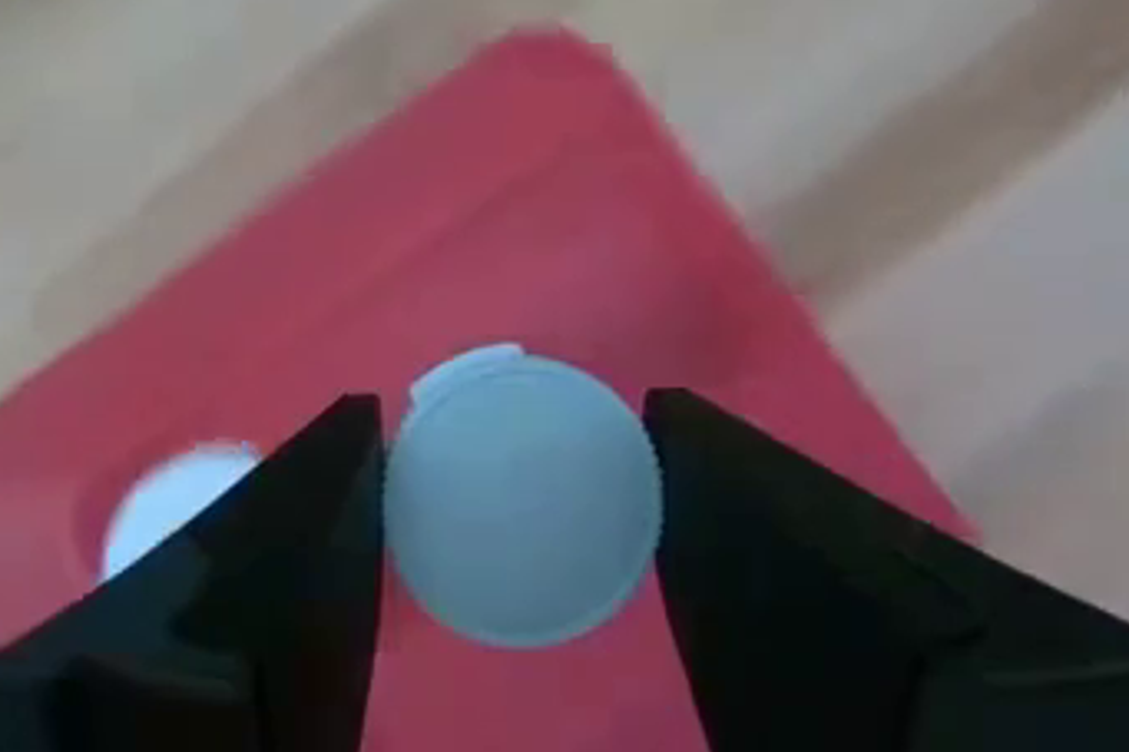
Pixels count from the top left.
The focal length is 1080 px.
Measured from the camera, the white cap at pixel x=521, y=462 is 3.7 inches away.
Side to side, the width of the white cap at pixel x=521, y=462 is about 1.0 inches.
